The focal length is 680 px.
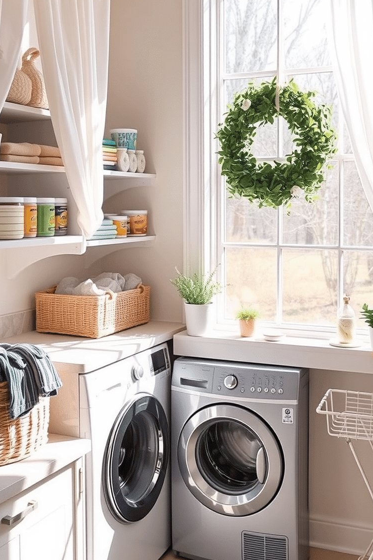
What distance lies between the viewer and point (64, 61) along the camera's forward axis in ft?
8.14

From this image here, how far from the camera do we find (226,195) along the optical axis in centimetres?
320

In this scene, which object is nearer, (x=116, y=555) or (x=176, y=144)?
(x=116, y=555)

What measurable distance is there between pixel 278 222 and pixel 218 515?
1310 mm

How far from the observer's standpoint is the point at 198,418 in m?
2.88

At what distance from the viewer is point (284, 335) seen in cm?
301

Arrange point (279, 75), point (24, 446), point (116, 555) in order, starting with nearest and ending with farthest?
point (24, 446) < point (116, 555) < point (279, 75)

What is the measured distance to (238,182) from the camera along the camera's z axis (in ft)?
9.80

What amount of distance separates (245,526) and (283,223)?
4.33 feet

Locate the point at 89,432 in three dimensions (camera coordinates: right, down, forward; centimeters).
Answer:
(-34, 54, 242)

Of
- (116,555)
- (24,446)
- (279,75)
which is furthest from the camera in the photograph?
(279,75)

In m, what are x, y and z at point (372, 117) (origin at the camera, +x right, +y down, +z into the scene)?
(0.74, -0.65, 2.66)

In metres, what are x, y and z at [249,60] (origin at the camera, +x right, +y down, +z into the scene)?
(0.29, -1.03, 3.12)

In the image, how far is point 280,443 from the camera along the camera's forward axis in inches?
109

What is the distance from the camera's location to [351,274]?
9.93ft

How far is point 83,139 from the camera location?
104 inches

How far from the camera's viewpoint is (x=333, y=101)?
3002 millimetres

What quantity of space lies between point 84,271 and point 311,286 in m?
1.11

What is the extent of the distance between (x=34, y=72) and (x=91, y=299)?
942mm

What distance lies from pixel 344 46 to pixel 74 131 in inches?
45.0

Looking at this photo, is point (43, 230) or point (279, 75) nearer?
point (43, 230)

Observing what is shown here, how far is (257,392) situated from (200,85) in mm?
1399

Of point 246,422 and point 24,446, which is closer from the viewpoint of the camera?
point 24,446
